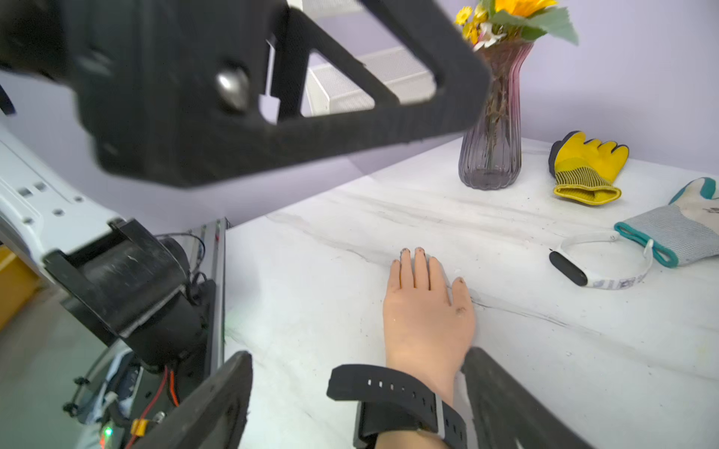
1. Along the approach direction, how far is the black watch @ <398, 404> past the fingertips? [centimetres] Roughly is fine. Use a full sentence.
Moving straight along its axis, the tool tip reaches the level of the black watch @ <398, 404> after 2 centimetres.
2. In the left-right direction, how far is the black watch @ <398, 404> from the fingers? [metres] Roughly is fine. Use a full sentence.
The side-to-side move that centers the gripper on the black watch @ <398, 404> is 0.02 metres to the right.
